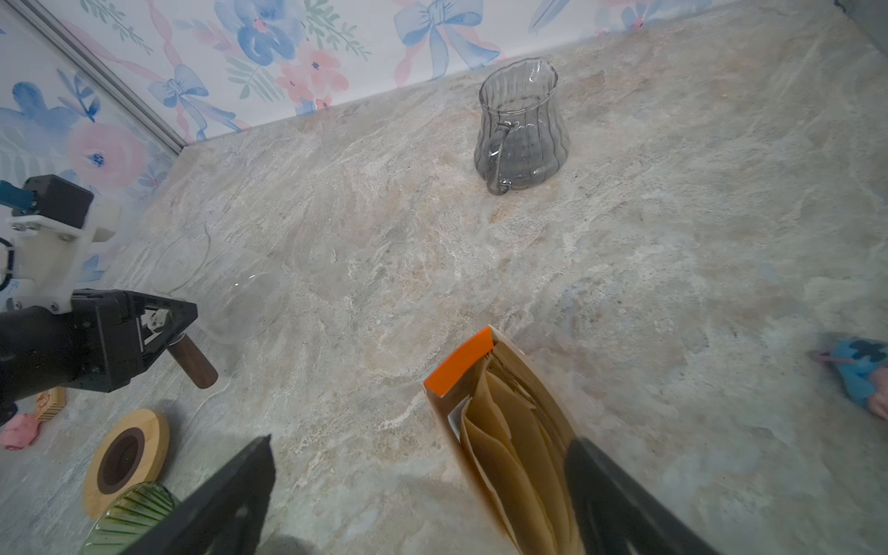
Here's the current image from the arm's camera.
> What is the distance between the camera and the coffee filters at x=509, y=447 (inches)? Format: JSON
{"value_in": 6.5}
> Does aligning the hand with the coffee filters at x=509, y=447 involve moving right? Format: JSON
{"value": true}
